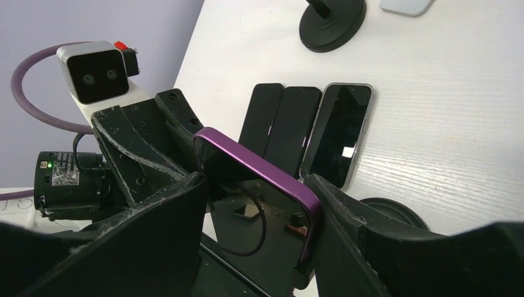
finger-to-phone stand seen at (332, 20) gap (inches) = 14.3
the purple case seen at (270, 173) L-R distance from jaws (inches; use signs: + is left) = -0.3
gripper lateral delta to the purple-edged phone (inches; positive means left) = 0.2
